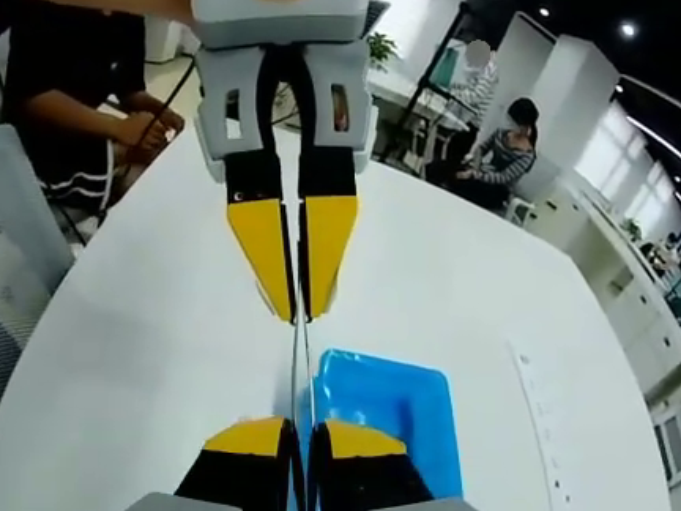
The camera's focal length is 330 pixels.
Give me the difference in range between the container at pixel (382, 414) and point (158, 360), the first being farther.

around 5.0 cm

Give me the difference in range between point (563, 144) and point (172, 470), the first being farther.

around 317.8 cm

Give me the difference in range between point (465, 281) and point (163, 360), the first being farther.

around 28.6 cm

